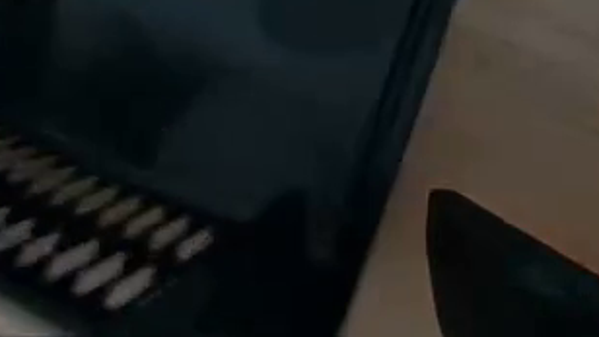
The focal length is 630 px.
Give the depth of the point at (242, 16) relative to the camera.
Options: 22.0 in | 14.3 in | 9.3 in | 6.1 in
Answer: 6.1 in
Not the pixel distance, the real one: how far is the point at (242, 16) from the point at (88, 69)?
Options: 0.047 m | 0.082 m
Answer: 0.047 m
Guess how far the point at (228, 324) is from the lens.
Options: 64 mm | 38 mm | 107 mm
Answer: 64 mm
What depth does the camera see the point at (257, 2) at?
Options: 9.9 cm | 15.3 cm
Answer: 15.3 cm
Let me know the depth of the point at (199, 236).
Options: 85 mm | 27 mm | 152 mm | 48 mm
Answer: 152 mm
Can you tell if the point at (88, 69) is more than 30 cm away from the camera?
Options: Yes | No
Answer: No
